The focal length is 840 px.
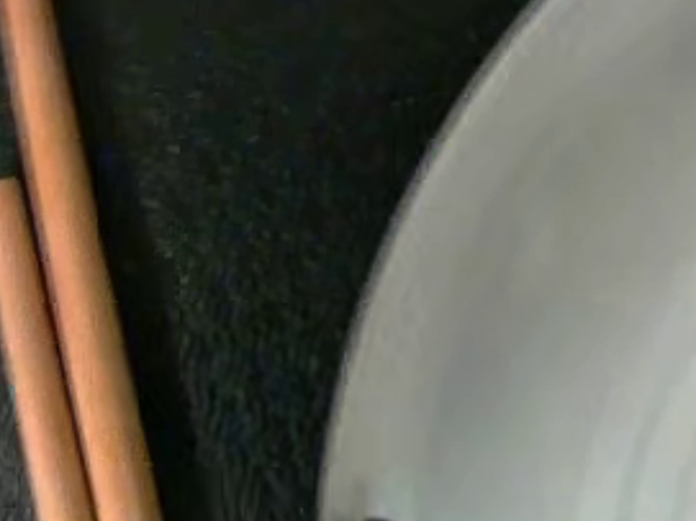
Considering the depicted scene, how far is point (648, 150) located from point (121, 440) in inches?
2.74

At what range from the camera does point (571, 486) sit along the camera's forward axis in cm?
10.0

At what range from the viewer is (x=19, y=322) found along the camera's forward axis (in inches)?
3.65

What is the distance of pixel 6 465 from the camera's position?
0.316 ft

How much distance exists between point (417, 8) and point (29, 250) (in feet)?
0.17

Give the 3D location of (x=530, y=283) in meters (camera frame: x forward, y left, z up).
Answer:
(0.098, -0.021, -0.003)

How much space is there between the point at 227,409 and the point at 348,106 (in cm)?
3.8

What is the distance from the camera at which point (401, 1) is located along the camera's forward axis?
0.09 metres

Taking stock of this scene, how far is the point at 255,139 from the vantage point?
9.3 cm

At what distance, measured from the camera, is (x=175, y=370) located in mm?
97

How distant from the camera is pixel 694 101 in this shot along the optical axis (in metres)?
0.10

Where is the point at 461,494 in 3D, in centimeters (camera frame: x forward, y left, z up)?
(9.9, -1.3, -2.8)

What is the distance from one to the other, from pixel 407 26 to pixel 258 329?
0.125ft

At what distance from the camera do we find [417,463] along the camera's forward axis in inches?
3.89

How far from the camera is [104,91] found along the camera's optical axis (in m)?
0.09

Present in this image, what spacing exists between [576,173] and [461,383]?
0.092 feet

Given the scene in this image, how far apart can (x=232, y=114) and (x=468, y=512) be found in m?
0.05

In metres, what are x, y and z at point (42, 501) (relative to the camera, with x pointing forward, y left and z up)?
(0.095, 0.035, -0.028)
